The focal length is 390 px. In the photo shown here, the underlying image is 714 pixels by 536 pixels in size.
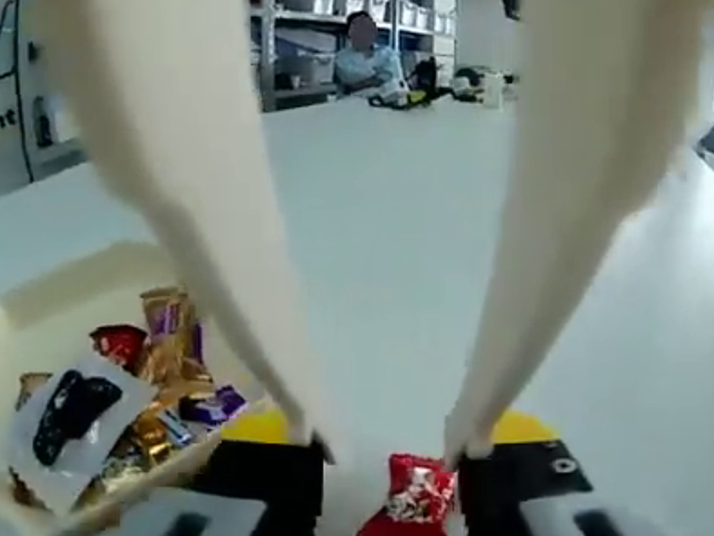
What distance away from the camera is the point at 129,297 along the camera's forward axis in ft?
0.736

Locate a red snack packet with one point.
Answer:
[409,504]

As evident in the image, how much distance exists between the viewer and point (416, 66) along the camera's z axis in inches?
54.01

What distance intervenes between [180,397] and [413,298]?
5.97 inches

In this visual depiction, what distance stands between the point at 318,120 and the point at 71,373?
807 mm

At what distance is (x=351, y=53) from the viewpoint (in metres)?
2.017

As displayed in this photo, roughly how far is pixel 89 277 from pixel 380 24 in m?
3.278

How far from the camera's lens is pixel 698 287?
0.724ft

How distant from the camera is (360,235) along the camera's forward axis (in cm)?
32.2

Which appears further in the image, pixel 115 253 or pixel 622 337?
pixel 115 253

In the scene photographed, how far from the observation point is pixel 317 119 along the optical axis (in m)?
0.877

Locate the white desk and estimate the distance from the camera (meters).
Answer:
(654,349), 0.176 meters

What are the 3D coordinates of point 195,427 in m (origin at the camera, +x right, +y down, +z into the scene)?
(-0.061, 0.060, 0.127)

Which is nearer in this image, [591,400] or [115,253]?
[591,400]

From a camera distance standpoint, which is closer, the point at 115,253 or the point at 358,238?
the point at 115,253

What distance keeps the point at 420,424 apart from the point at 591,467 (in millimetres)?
79

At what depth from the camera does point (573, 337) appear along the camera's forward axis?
19.7cm

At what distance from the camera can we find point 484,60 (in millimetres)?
3800

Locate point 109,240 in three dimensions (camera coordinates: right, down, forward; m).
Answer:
(-0.248, -0.022, 0.326)
